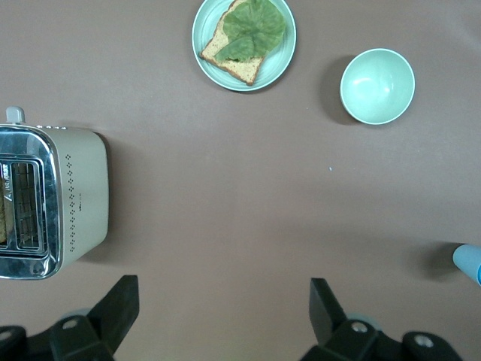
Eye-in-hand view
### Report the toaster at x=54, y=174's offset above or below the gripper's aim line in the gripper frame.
Move 5.1 centimeters up.

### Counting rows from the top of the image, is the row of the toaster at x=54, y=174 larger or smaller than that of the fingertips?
The row number is smaller for the toaster at x=54, y=174.

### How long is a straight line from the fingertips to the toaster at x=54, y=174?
40.4 centimeters away.

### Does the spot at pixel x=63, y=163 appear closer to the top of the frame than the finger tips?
Yes.

